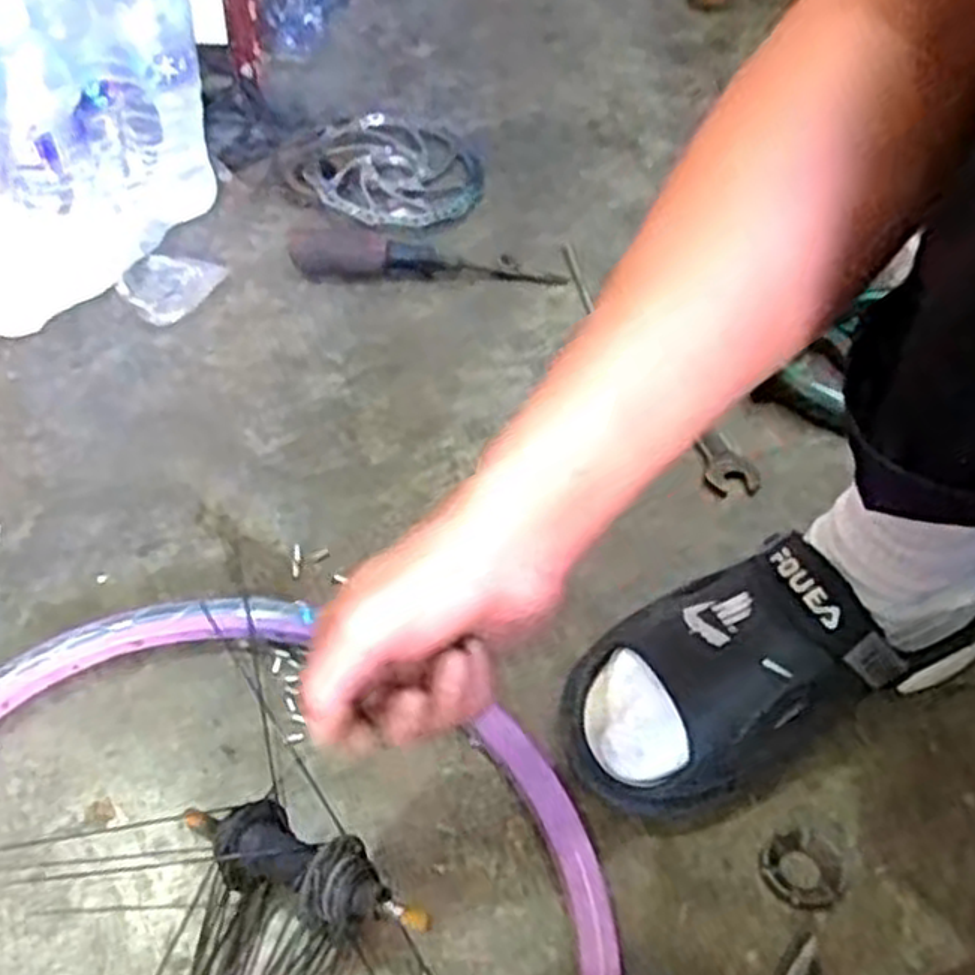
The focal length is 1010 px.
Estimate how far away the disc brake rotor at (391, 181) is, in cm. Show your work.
Edge pixels: (305, 157), (480, 201)
Actual span ≈ 15.5 cm
Span in pixels = √((480 - 305)² + (201 - 157)²) = 180 px
Depth = focal length × actual span / span in pixels = 1010 × 15.5 / 180 = 87.0 cm
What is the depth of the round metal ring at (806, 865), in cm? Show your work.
Edge pixels: (758, 872), (843, 872)
Actual span ≈ 4.5 cm
Span in pixels = 843 - 758 = 85 px
Depth = focal length × actual span / span in pixels = 1010 × 4.5 / 85 = 53.5 cm
